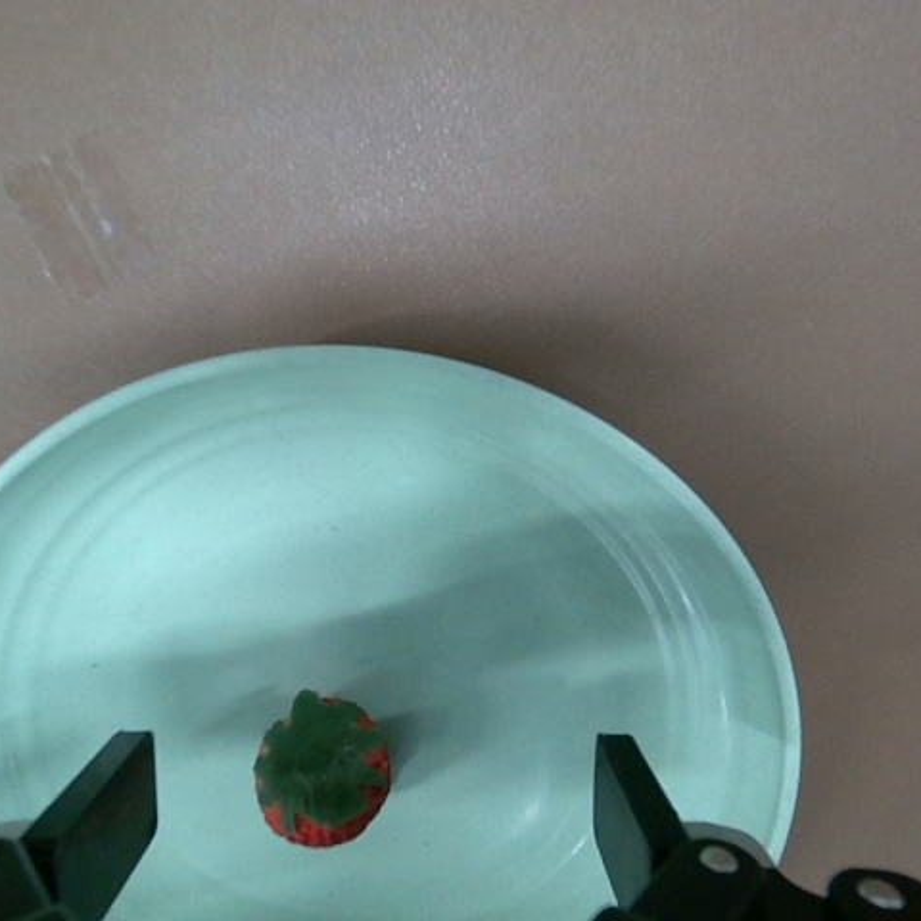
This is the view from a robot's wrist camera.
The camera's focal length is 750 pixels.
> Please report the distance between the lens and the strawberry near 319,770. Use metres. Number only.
0.157
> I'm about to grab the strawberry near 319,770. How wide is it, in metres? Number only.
0.029
